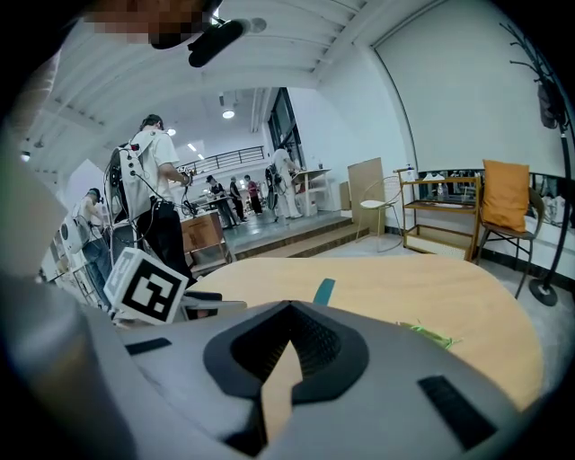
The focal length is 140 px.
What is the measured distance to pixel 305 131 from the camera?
2700mm

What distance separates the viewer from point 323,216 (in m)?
2.252

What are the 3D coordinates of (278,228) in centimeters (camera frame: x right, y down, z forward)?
(-18.7, -7.6, 206.1)

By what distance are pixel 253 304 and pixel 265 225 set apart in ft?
7.039

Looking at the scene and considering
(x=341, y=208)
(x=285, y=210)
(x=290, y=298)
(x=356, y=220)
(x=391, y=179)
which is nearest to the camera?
(x=290, y=298)

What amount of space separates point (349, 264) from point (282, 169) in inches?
92.62

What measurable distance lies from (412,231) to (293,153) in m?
4.262

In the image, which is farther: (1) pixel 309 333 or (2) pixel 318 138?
(2) pixel 318 138

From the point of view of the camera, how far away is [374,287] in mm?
287

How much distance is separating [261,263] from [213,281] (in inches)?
8.42

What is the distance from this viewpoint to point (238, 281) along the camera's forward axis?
1.503 feet

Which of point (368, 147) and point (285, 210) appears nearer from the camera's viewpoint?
point (368, 147)

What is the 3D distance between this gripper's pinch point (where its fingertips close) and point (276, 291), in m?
0.283

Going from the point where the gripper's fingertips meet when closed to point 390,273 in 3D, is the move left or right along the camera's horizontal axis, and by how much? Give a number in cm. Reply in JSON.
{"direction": "right", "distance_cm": 27.9}

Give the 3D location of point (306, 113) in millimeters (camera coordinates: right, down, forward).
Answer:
(356, -2599, 2369)

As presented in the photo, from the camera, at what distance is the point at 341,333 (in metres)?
0.069

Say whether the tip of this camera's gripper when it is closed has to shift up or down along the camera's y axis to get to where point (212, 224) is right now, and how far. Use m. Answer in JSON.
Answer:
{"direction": "up", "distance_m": 0.161}

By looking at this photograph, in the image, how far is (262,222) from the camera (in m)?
2.818

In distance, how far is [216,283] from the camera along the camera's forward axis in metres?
0.471

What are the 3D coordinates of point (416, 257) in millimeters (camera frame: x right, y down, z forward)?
(398, 75, 335)

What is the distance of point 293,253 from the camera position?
147.4cm

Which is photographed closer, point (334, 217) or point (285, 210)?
point (334, 217)

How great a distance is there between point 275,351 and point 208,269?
1.854m

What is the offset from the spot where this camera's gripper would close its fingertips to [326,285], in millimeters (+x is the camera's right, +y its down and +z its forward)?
(104, 85, 237)

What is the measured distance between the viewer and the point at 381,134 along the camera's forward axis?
4.027 ft

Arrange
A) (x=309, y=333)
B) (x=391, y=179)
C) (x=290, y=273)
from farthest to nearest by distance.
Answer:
(x=391, y=179) > (x=290, y=273) > (x=309, y=333)

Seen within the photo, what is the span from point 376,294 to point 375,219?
173.7 centimetres
